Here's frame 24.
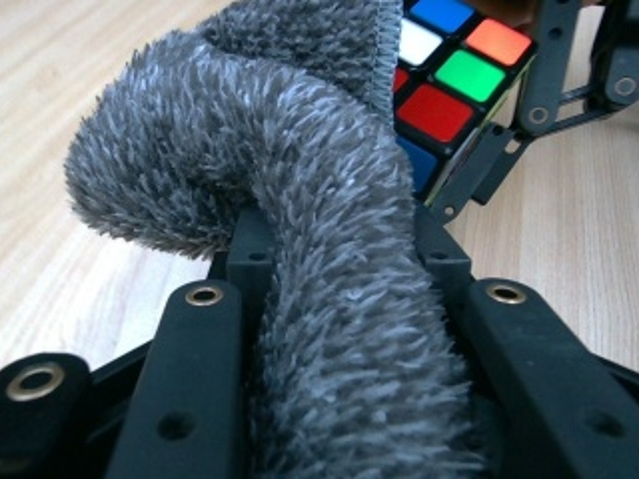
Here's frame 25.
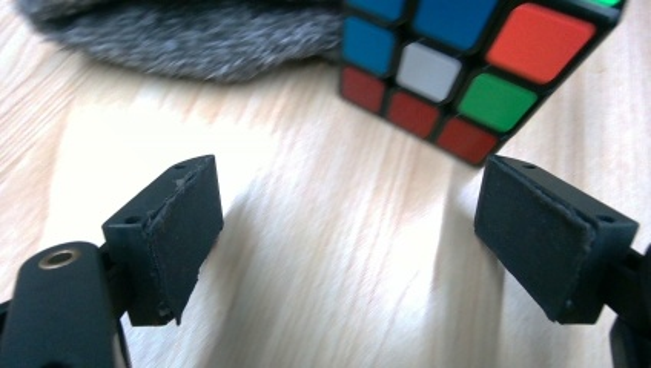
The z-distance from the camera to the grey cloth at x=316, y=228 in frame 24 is 7.8 centimeters.
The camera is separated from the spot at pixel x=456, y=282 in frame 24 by 8.6 centimeters.
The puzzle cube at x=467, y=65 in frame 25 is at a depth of 8.3 centimeters.
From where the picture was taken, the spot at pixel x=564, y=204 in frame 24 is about 24.9 centimeters away.
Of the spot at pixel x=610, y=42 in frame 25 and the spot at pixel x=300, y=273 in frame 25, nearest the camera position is the spot at pixel x=300, y=273 in frame 25.
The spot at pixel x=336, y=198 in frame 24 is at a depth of 8.0 centimeters.
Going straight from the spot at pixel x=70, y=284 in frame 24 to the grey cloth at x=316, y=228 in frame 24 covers 17.9 centimeters.
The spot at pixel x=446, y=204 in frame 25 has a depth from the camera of 10.6 centimeters.
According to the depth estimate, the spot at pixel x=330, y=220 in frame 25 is 10.3 centimeters from the camera.
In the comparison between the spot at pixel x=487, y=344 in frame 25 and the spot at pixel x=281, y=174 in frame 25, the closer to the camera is the spot at pixel x=487, y=344 in frame 25.
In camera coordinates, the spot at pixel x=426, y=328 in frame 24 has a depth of 7.1 centimeters.
